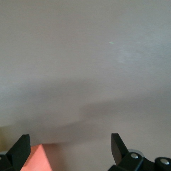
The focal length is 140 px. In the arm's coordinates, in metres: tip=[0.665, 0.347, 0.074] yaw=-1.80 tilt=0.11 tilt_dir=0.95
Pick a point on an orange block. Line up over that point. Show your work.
Orange block: at (34, 159)
Spot straight below the gripper: (78, 116)
Gap right in the image ≈ -0.065 m
Gap up in the image ≈ -0.057 m
Image right, in the arm's axes = (cos(yaw), sin(yaw)) = (cos(-1.80), sin(-1.80)) = (-0.227, -0.974)
Image up, in the arm's axes = (-sin(yaw), cos(yaw)) = (0.974, -0.227)
Move = gap right · image right + gap up · image up = -0.065 · (-0.227, -0.974) + (-0.057) · (0.974, -0.227) = (-0.041, 0.076) m
New position = tip + move = (0.665, 0.347) + (-0.041, 0.076) = (0.624, 0.423) m
Distance to move = √((-0.041)² + 0.076²) = 0.086 m
Lined up to begin with (within 0.02 m)? 0.086 ≥ 0.02, so no
